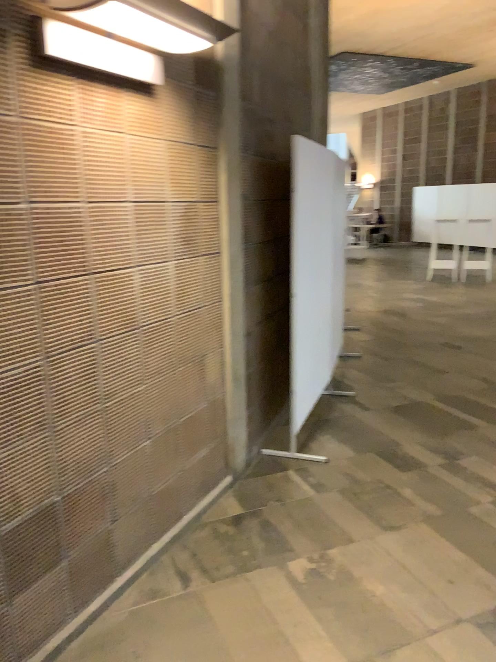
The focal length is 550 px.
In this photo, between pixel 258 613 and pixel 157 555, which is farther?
pixel 157 555

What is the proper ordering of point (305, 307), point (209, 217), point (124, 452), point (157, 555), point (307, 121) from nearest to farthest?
point (124, 452) < point (157, 555) < point (209, 217) < point (305, 307) < point (307, 121)

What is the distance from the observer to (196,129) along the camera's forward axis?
2.61 metres

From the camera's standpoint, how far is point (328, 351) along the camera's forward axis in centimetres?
470

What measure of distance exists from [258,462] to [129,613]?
4.48 feet

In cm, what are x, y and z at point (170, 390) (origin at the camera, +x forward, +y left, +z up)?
(257, 36, -31)

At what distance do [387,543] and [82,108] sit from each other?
2.25m

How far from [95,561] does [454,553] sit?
1.57 m

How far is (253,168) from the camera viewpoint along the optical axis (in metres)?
3.36

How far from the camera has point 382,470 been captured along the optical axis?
326 centimetres

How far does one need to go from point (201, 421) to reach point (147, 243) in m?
1.03

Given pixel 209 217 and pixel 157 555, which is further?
pixel 209 217

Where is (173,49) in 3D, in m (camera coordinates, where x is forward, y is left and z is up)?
(1.93, 0.26, 0.97)

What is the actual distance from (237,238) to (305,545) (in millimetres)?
1637

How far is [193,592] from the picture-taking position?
7.42 feet

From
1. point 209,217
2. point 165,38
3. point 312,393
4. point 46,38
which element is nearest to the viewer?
point 46,38

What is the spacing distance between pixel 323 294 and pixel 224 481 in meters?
1.59

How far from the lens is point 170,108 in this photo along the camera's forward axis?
2.39m

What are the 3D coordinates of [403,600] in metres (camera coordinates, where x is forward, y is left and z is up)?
(2.19, -0.62, -1.10)

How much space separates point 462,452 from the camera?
346cm

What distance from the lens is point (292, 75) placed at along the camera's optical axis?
13.4ft

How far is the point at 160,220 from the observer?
2396 millimetres

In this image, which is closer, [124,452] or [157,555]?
[124,452]
